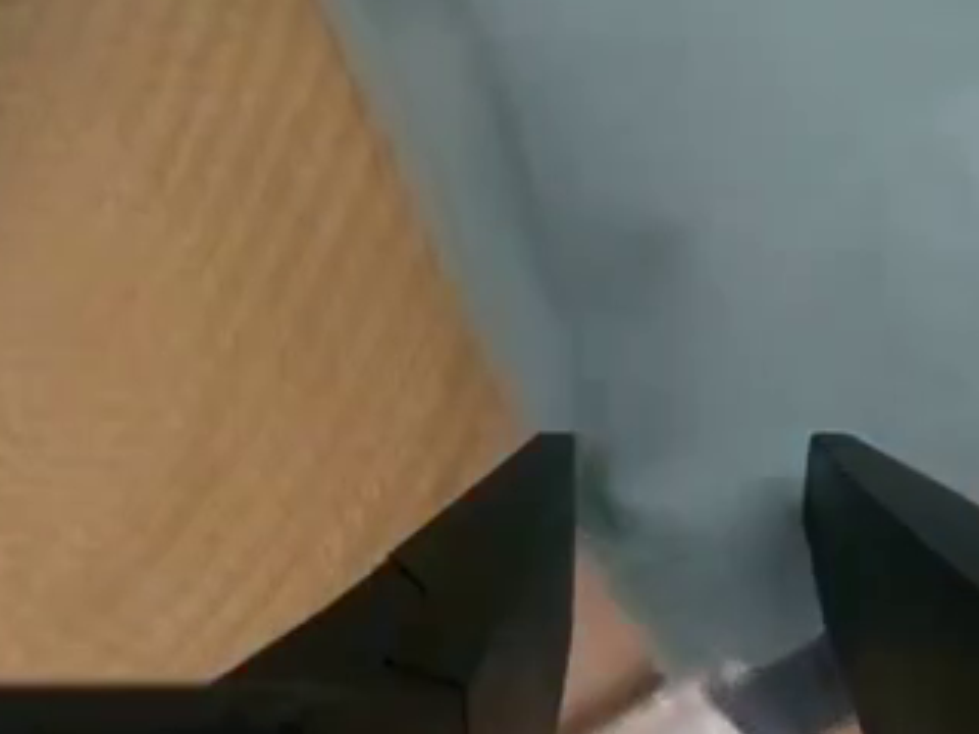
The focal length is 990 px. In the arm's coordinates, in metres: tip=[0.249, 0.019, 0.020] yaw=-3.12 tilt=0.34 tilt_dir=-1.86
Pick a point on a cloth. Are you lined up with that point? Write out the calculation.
Cloth: at (952, 77)
Spot straight below the gripper: (669, 446)
Error right in the picture ≈ 0.039 m
Error up in the picture ≈ 0.048 m
Picture right, in the arm's axes = (cos(yaw), sin(yaw)) = (cos(-3.12), sin(-3.12)) = (-1.000, -0.022)
Picture up, in the arm's axes = (-sin(yaw), cos(yaw)) = (0.022, -1.000)
Move = error right × picture right + error up × picture up = 0.039 × (-1.000, -0.022) + 0.048 × (0.022, -1.000) = (-0.038, -0.049) m
Target = tip + move = (0.249, 0.019) + (-0.038, -0.049) = (0.211, -0.030) m
Length of the move = √((-0.038)² + (-0.049)²) = 0.062 m
Lined up (within 0.02 m)? 0.062 ≥ 0.02, so no
